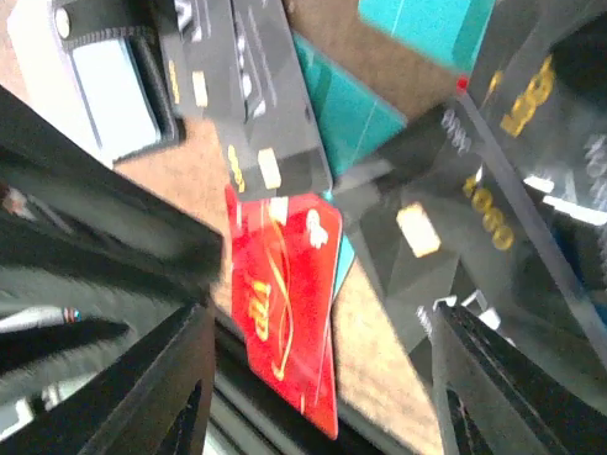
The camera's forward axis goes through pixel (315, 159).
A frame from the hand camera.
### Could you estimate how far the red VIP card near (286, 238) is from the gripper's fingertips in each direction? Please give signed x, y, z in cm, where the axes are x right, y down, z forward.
-1.1, -0.8, 6.5

